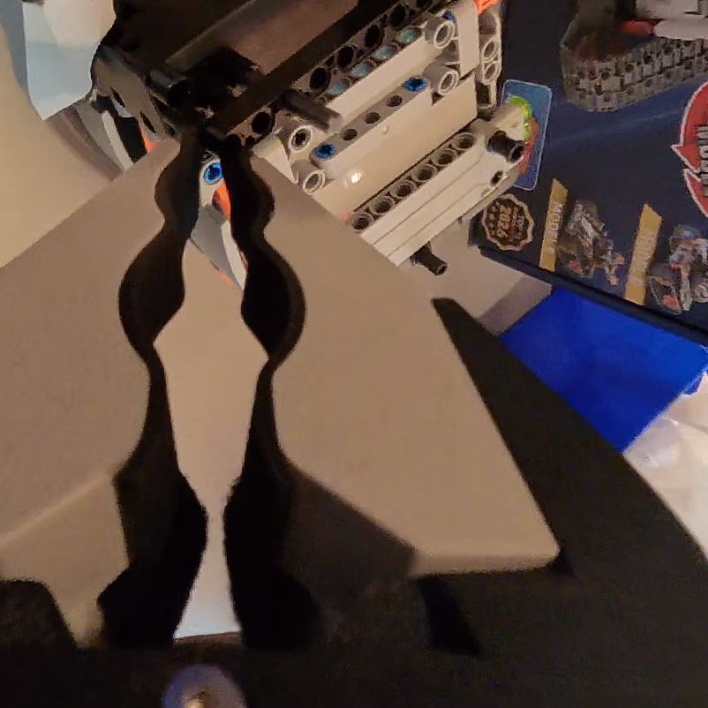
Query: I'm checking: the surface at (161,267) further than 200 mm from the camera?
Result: no
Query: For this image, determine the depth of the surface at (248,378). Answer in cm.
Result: 33.8 cm
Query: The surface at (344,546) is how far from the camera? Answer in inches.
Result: 2.9 in
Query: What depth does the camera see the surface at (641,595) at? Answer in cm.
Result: 7.2 cm
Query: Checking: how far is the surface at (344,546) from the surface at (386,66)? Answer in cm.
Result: 13.6 cm
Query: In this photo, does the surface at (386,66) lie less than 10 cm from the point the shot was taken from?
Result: no
